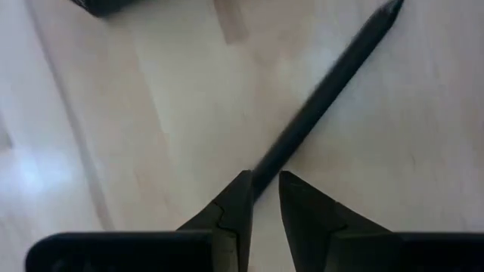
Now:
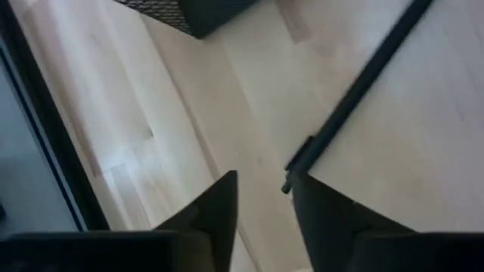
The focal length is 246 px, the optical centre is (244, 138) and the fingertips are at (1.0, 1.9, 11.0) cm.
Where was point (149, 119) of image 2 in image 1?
[9, 123]
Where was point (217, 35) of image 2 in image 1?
[122, 16]
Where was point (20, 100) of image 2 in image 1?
out of view
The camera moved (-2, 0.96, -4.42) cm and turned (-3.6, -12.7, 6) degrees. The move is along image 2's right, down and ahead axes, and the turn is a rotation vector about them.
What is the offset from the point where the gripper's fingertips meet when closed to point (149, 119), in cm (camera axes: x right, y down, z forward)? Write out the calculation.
In image 1: (9, 123)
Lens distortion: small
Without the rotation = (9, 123) rotated by (3.6, 12.7, -6) degrees = (95, 129)
Disparity in x = 95 - 149 = -54 px
Pixels from centre = 95 - 244 = -149 px
Depth = (focal length * move right - pixels from centre * move ahead) / disparity = (246 * (-2) - (-149) * (-4.42)) / (-54) = (-492 - 658.58) / (-54) = -1150.58 / (-54) = 21.3 cm
Right of the camera = (x - centre x) * depth / focal length = (149 - 244) * 21.3 / 246 = -8.2 cm
Down from the camera = (y - centre y) * depth / focal length = (119 - 138) * 21.3 / 246 = -1.6 cm
From the fingertips = (right, down, depth) - fingertips = (-8.2, -1.6, 21.3) - (1.0, 1.9, 11.0) = (-9.2, -3.5, 10.3) cm
Between the fingers? no
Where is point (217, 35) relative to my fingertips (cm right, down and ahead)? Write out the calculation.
In image 1: (122, 16)
Lens distortion: small
Without the rotation = (122, 16) rotated by (3.6, 12.7, -6) degrees = (170, 18)
Disparity in x = 170 - 217 = -47 px
Pixels from centre = 170 - 244 = -74 px
Depth = (focal length * move right - pixels from centre * move ahead) / disparity = (246 * (-2) - (-74) * (-4.42)) / (-47) = (-492 - 327.08) / (-47) = -819.08 / (-47) = 17.4 cm
Right of the camera = (x - centre x) * depth / focal length = (217 - 244) * 17.4 / 246 = -1.9 cm
Down from the camera = (y - centre y) * depth / focal length = (35 - 138) * 17.4 / 246 = -7.3 cm
From the fingertips = (right, down, depth) - fingertips = (-1.9, -7.3, 17.4) - (1.0, 1.9, 11.0) = (-2.9, -9.2, 6.4) cm
Between the fingers? no
